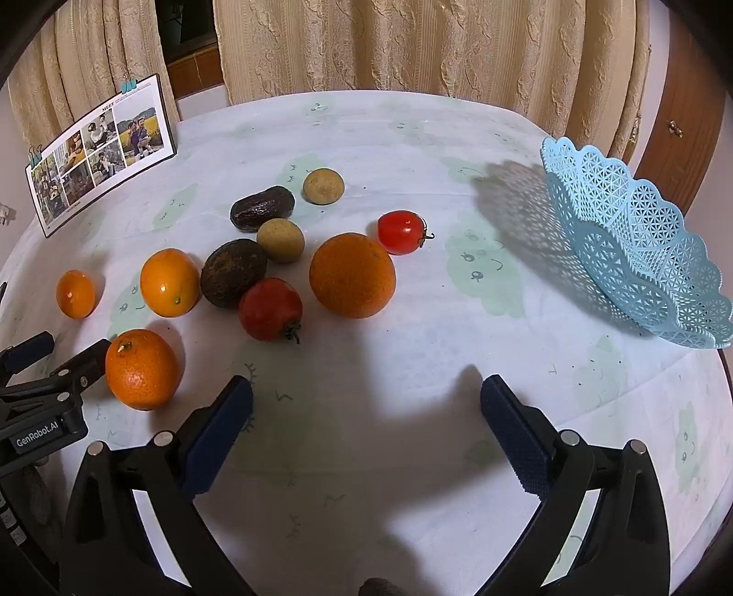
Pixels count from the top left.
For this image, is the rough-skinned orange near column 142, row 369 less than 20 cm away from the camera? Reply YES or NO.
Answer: YES
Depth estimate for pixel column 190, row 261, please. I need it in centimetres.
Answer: 13.5 cm
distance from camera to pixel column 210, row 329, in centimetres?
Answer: 13.1 cm
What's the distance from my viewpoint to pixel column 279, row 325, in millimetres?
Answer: 114 mm
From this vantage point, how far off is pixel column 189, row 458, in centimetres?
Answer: 5.7 cm
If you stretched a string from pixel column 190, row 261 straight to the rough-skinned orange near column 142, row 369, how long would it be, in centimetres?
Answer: 6.9 cm
